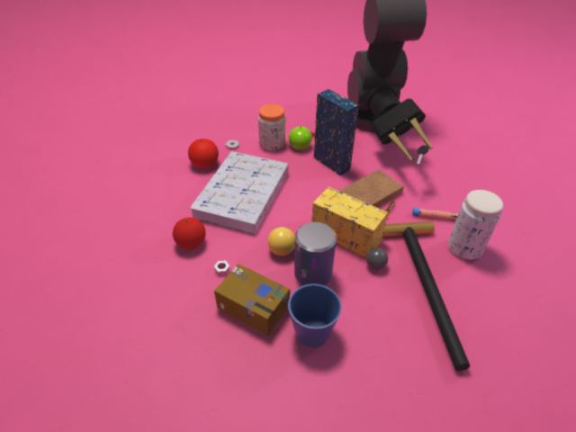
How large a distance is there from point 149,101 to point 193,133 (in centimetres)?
23.4

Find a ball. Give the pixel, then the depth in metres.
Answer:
[377,258], 0.847 metres

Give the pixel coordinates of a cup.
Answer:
(314, 313)

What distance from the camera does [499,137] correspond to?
3.976ft

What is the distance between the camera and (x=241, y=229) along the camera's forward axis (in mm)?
948

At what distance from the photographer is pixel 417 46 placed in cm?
163.6

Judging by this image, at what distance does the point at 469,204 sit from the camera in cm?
82.1

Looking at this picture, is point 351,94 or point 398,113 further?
point 351,94

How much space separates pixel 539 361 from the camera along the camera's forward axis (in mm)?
738

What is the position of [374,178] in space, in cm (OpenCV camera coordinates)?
(20.4, -8.8, 104.5)

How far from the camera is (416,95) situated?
54.02 inches

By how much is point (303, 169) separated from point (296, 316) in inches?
17.53

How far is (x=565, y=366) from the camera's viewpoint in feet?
2.40

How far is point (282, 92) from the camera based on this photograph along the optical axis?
4.536ft

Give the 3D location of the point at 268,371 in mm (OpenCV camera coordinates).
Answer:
(-31, 252, 722)

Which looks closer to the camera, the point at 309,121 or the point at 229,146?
the point at 229,146

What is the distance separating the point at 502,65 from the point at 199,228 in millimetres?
1245

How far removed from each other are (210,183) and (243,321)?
1.187 ft

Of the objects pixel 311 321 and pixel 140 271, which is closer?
pixel 311 321
